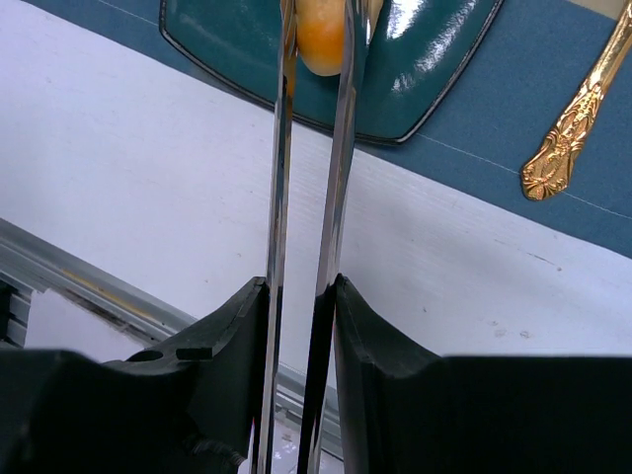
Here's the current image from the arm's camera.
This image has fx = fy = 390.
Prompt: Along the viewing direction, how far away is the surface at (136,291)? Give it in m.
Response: Roughly 0.323 m.

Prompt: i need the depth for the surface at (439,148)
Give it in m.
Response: 0.233 m, roughly.

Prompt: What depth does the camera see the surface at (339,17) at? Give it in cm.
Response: Estimated at 18.5 cm.

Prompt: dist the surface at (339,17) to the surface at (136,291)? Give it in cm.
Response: It comes to 26.0 cm.

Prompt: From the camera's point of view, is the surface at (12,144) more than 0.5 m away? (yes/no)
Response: No.

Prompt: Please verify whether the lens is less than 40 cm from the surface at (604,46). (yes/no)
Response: Yes.

